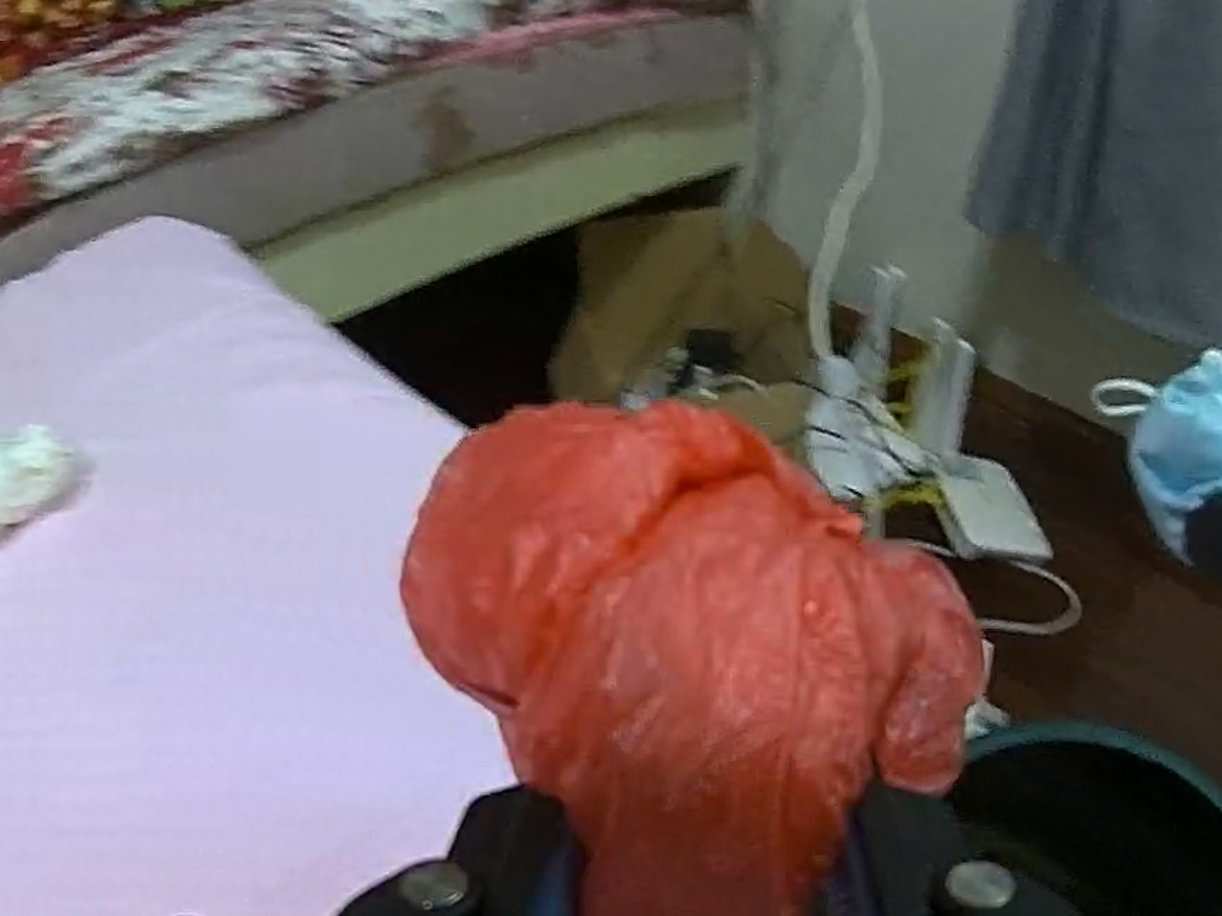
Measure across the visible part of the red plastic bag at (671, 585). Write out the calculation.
True size: about 6.2 cm
Edge pixels: (572, 405), (828, 869)
Size in the image = sqrt((828 - 572)^2 + (869 - 405)^2) = 530 px
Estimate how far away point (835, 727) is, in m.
0.089
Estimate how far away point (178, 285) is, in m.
0.406
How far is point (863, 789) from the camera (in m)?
0.094
